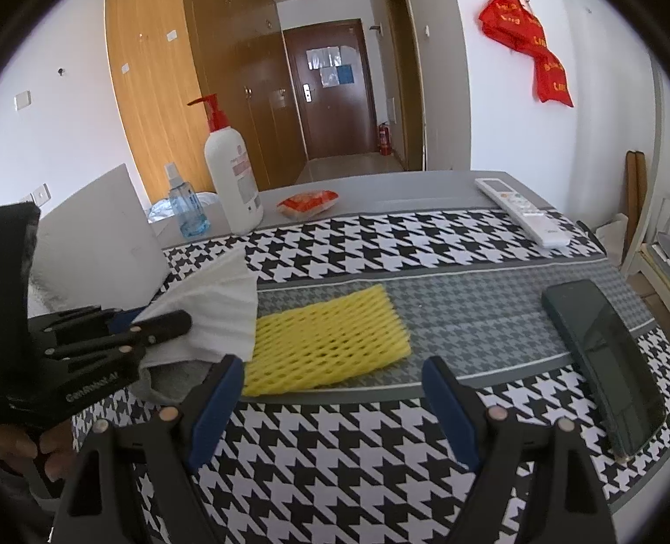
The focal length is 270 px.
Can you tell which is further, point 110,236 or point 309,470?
point 110,236

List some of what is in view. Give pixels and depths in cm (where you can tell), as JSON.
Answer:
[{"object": "red snack packet", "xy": [307, 202], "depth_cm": 32.6}, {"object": "white remote", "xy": [522, 209], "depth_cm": 25.6}, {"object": "white pump bottle", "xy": [235, 181], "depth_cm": 29.7}, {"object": "blue spray bottle", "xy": [185, 207], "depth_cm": 34.1}, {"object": "grey cloth", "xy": [165, 377], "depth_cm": 16.2}, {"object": "dark phone", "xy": [602, 361]}]

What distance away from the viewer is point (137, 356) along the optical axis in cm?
10.4

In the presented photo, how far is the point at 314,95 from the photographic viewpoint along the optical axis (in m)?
2.925

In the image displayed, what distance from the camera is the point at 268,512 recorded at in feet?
0.304

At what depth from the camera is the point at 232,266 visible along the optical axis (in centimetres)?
19.0

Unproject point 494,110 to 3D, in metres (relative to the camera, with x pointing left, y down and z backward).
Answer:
(-0.709, -0.729, -0.875)

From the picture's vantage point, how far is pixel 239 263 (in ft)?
0.636

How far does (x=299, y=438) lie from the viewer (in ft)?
0.420

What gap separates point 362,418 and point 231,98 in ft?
5.731

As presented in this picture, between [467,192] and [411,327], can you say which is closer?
[411,327]

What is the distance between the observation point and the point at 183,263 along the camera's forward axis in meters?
0.308

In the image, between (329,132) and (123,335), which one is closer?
(123,335)

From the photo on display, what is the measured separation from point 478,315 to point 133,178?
5.619 ft

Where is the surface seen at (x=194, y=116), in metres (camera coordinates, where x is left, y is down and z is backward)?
(0.692, -0.789, -1.039)

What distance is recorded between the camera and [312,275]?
0.801ft

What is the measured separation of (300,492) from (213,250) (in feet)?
0.968

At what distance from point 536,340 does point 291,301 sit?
19.7 centimetres
